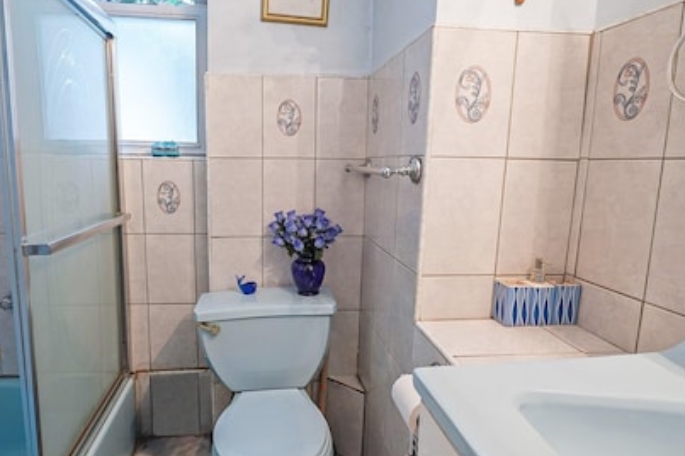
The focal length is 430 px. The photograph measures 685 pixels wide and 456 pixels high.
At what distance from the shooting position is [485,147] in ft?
3.46

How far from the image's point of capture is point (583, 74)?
1.07m

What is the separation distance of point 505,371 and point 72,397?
1244 millimetres

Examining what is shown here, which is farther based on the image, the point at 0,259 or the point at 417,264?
the point at 0,259

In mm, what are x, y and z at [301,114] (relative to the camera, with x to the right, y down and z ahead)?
(-157, -410, 1539)

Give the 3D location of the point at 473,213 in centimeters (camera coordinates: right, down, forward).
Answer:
(31, -3, 107)

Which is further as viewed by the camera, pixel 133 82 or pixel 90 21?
pixel 133 82

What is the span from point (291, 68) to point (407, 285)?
89cm

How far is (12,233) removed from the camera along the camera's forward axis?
3.13 feet

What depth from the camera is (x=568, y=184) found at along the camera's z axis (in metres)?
1.10

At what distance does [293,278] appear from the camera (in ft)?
5.18

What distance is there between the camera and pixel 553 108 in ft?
3.49

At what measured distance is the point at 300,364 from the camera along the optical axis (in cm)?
145

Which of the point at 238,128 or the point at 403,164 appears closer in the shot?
the point at 403,164

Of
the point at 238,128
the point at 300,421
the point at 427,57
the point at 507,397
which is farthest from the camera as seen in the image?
the point at 238,128

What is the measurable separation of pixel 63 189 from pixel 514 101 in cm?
124

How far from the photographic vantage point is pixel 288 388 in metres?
1.45

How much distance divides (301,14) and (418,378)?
1337 mm

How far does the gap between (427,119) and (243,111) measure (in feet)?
2.44

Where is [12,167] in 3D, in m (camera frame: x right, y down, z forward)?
(-0.78, -0.14, 0.94)

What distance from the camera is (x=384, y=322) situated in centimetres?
137

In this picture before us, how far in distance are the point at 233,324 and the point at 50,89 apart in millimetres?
879

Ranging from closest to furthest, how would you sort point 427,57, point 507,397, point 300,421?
point 507,397 → point 427,57 → point 300,421
